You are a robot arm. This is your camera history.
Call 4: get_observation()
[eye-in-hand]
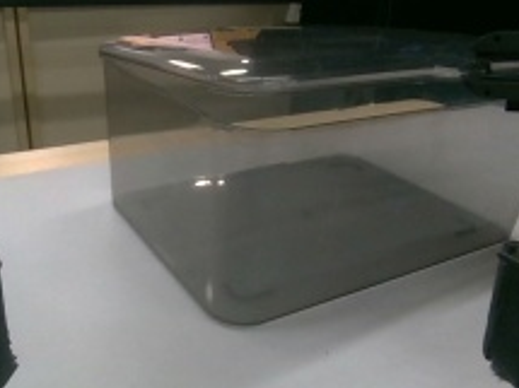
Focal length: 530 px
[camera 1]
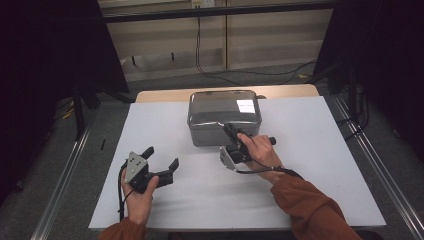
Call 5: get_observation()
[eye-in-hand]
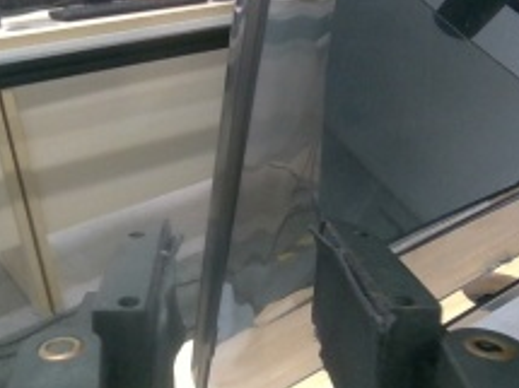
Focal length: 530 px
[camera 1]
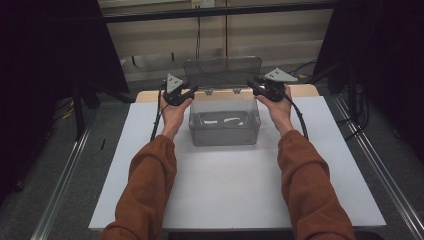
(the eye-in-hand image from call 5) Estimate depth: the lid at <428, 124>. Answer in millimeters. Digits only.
177

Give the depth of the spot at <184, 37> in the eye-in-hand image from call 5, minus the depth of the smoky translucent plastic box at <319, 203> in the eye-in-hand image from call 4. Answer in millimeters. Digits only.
733

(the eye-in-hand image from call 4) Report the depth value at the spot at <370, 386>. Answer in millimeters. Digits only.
223

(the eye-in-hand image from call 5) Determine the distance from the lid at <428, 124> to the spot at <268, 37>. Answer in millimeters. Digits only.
99

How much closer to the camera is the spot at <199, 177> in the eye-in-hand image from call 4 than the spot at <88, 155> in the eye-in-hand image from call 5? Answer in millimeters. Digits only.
1075

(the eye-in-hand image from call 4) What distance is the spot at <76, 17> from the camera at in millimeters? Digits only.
1409

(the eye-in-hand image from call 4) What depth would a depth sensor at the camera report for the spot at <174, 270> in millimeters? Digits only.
276

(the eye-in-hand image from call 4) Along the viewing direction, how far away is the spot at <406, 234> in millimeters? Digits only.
286

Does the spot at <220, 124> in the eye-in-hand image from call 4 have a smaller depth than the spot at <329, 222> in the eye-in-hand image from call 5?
No

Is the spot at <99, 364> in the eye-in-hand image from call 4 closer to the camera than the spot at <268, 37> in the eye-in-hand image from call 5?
No

